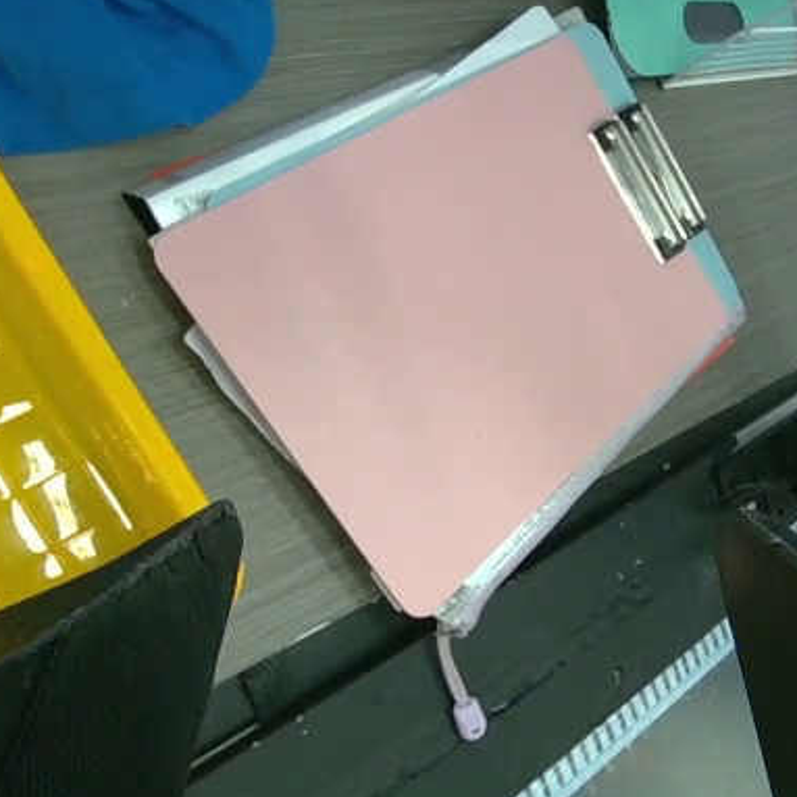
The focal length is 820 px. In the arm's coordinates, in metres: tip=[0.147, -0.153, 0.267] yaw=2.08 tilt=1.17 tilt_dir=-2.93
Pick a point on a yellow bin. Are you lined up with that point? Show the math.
Yellow bin: pixel (7, 463)
Where the gripper would land, going straight down: (154, 547)
Offset right in the picture ~ -0.060 m
Offset up in the picture ~ 0.032 m
Picture right, in the arm's axes = (cos(yaw), sin(yaw)) = (cos(2.08), sin(2.08)) = (-0.487, 0.873)
Picture up, in the arm's axes = (-sin(yaw), cos(yaw)) = (-0.873, -0.487)
Move = offset right * picture right + offset up * picture up = -0.060 * (-0.487, 0.873) + 0.032 * (-0.873, -0.487) = (0.001, -0.068) m
Target = tip + move = (0.147, -0.153) + (0.001, -0.068) = (0.148, -0.221) m
Distance to move = sqrt(0.001**2 + (-0.068)**2) = 0.068 m
Lined up (within 0.02 m)? 0.068 >= 0.02, so no
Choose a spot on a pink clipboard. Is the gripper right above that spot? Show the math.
Pink clipboard: pixel (442, 302)
Where the gripper would land, going straight down: (154, 547)
Offset right in the picture ~ 0.133 m
Offset up in the picture ~ 0.131 m
Picture right, in the arm's axes = (cos(yaw), sin(yaw)) = (cos(2.08), sin(2.08)) = (-0.487, 0.873)
Picture up, in the arm's axes = (-sin(yaw), cos(yaw)) = (-0.873, -0.487)
Move = offset right * picture right + offset up * picture up = 0.133 * (-0.487, 0.873) + 0.131 * (-0.873, -0.487) = (-0.179, 0.052) m
Target = tip + move = (0.147, -0.153) + (-0.179, 0.052) = (-0.032, -0.101) m
Distance to move = sqrt((-0.179)**2 + 0.052**2) = 0.186 m
Lined up (within 0.02 m)? 0.186 >= 0.02, so no
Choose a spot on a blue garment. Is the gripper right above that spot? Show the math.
Blue garment: pixel (80, 26)
Where the gripper would land, going straight down: (154, 547)
Offset right in the picture ~ -0.054 m
Offset up in the picture ~ 0.210 m
Picture right, in the arm's axes = (cos(yaw), sin(yaw)) = (cos(2.08), sin(2.08)) = (-0.487, 0.873)
Picture up, in the arm's axes = (-sin(yaw), cos(yaw)) = (-0.873, -0.487)
Move = offset right * picture right + offset up * picture up = -0.054 * (-0.487, 0.873) + 0.210 * (-0.873, -0.487) = (-0.157, -0.149) m
Target = tip + move = (0.147, -0.153) + (-0.157, -0.149) = (-0.010, -0.302) m
Distance to move = sqrt((-0.157)**2 + (-0.149)**2) = 0.216 m
Lined up (within 0.02 m)? 0.216 >= 0.02, so no
